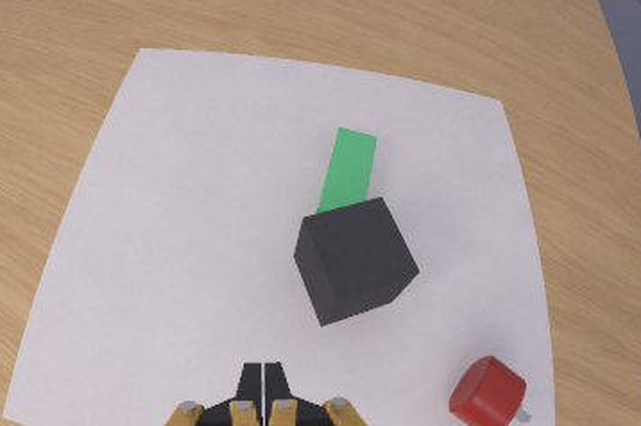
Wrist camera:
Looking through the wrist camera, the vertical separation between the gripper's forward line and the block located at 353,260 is 26 millimetres up.
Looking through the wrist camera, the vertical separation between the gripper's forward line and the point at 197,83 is 154 millimetres up.
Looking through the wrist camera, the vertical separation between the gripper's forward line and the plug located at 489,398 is 48 millimetres down.
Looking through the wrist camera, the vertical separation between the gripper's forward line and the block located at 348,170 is 75 millimetres up.
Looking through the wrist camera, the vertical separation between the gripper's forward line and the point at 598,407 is 91 millimetres down.
